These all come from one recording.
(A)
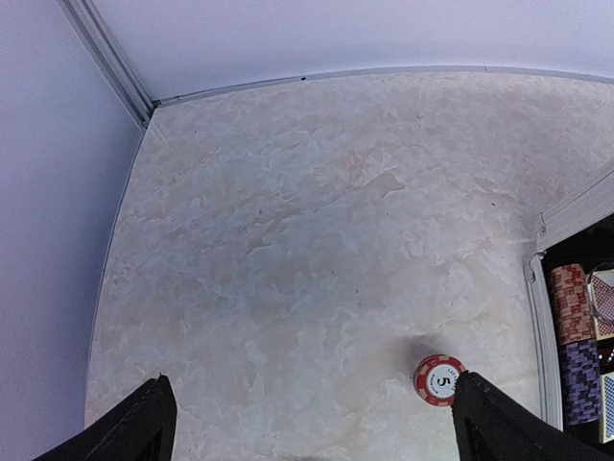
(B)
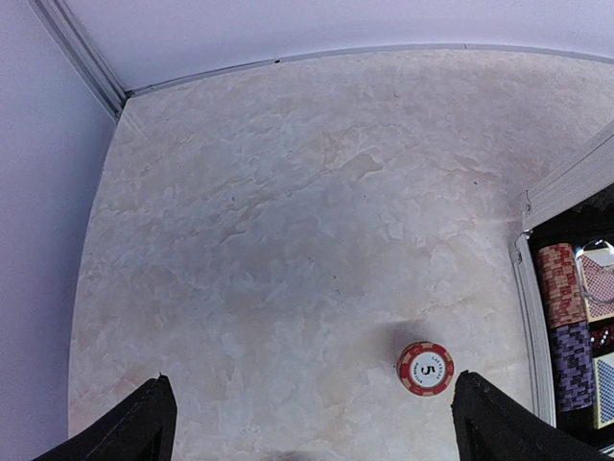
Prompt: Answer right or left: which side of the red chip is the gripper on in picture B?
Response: left

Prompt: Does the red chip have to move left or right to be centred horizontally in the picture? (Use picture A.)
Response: left

